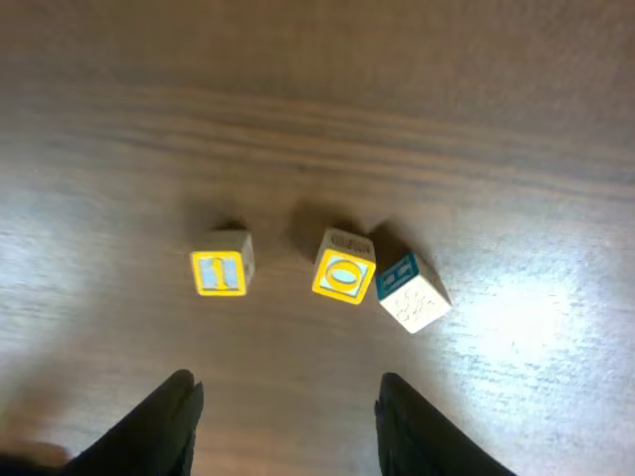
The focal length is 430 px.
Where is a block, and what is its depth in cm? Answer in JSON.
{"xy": [345, 263], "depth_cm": 24.0}
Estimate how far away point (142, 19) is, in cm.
23.9
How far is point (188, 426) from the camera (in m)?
0.09
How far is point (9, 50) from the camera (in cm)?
25.4
